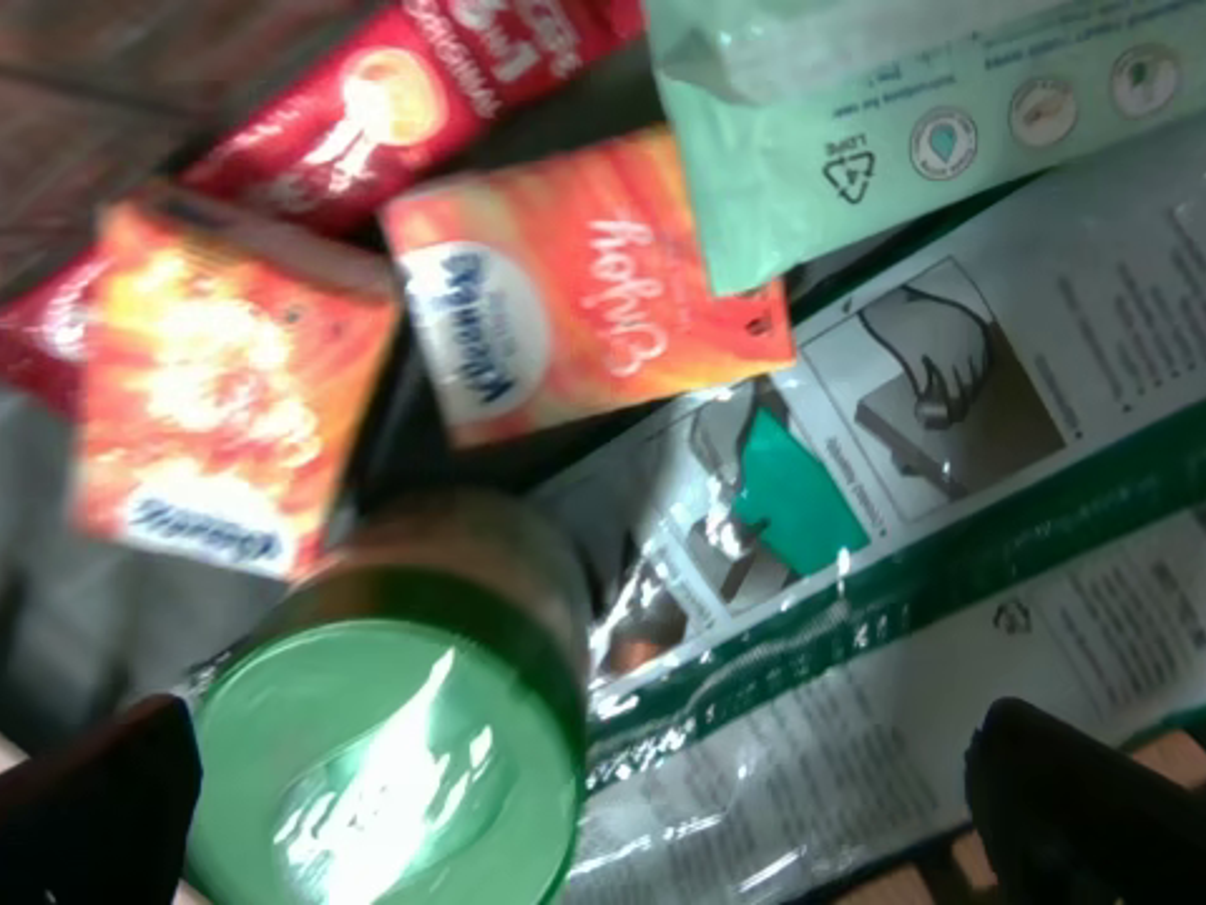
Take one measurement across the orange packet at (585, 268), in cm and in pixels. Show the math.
Physical size ≈ 4.9 cm
Edges: (556, 156), (621, 407)
Apparent size = √((621 − 556)² + (407 − 156)²) = 259 px
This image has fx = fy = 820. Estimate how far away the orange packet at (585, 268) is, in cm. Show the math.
Distance from the camera = focal length × physical size / apparent size = 820 × 4.9 / 259 = 15.5 cm
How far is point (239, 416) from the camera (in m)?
0.157
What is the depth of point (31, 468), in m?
0.192
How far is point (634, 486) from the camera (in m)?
0.193
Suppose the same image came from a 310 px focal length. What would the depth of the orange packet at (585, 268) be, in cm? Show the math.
Distance from the camera = focal length × physical size / apparent size = 310 × 4.9 / 259 = 5.9 cm
